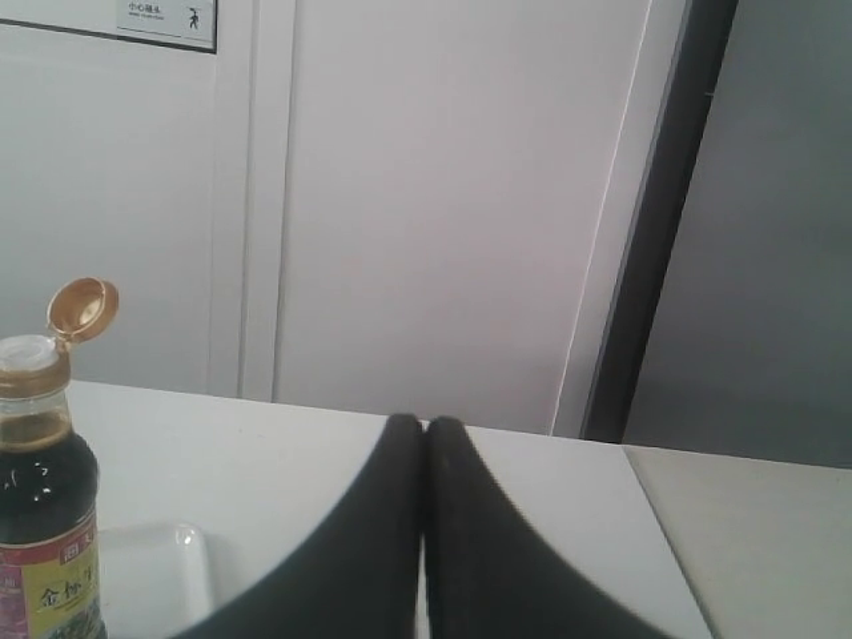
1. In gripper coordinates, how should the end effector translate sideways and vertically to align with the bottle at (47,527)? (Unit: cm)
left: 20.4 cm, down: 17.7 cm
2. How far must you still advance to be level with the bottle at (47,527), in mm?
197 mm
